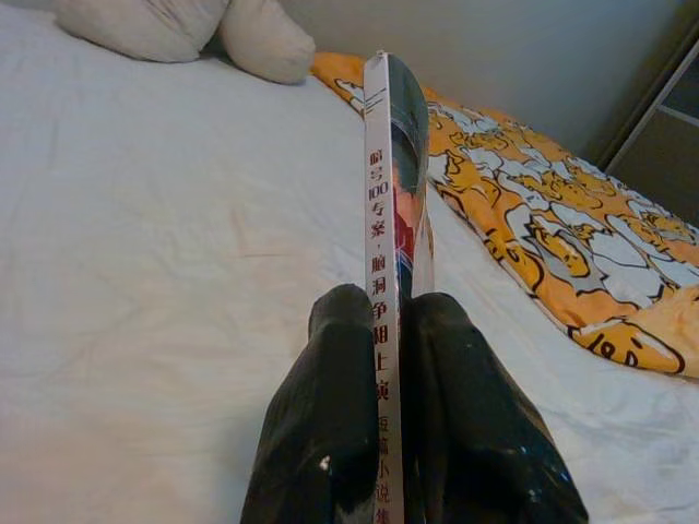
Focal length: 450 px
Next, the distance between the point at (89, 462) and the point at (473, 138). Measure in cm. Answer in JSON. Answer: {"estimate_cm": 99.7}
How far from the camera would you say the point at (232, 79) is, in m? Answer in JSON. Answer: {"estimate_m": 0.844}
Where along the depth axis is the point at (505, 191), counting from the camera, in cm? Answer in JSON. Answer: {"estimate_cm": 81.0}
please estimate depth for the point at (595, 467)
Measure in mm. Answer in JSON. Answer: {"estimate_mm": 372}
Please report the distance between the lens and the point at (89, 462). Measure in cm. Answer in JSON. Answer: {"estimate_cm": 24.6}
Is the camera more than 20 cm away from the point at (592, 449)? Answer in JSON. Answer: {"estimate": true}
